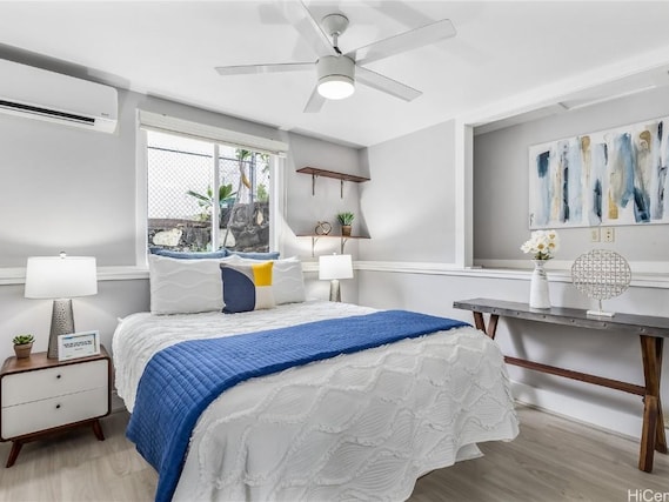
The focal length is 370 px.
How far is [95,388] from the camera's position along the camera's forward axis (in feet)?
7.75

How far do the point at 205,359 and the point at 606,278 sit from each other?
93.5 inches

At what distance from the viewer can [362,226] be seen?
451 centimetres

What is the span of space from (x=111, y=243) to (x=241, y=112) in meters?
1.54

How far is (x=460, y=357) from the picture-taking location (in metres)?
1.82

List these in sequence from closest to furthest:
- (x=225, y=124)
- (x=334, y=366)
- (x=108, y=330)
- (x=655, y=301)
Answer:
(x=334, y=366) → (x=655, y=301) → (x=108, y=330) → (x=225, y=124)

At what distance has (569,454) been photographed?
213cm

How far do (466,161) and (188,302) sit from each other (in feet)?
8.47

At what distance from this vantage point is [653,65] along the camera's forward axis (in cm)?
222

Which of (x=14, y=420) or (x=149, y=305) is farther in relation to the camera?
(x=149, y=305)

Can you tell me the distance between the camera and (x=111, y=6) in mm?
1928

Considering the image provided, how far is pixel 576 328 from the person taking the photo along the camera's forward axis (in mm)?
2621

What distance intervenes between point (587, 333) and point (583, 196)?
43.0 inches

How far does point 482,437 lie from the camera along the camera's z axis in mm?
1820

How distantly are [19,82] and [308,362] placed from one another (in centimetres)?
244

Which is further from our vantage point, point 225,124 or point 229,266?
point 225,124

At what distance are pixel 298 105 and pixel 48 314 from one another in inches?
94.3

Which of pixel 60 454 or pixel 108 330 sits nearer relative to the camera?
pixel 60 454

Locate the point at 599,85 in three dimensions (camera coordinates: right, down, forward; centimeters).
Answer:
(180, -113, 248)

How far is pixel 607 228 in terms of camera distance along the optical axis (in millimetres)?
2816

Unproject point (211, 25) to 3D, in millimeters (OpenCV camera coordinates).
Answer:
(-672, -1233, 2073)

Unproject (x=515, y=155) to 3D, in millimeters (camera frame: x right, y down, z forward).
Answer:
(1695, -891, 3443)

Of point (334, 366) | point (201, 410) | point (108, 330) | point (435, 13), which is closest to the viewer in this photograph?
point (201, 410)
